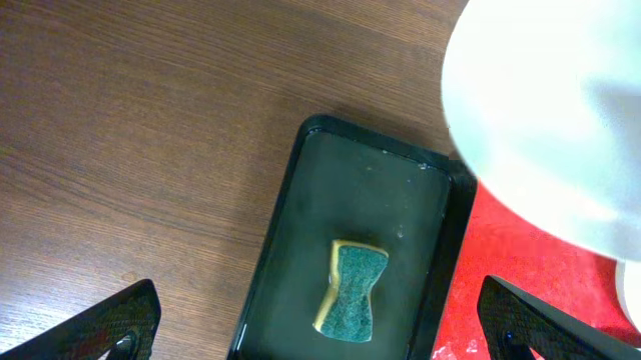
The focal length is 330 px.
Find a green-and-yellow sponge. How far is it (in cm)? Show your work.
Location: (352, 290)
Edge pixels: (340, 340), (361, 243)
Size in the image = √((361 - 340)² + (340 - 243)²) = 99 px
Actual size ≈ 9.5 cm
Distance = focal length · actual size / size in the image = 330 · 9.5 / 99 = 31.7 cm
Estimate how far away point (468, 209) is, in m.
0.328
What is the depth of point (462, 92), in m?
0.179
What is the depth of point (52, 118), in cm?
32.1
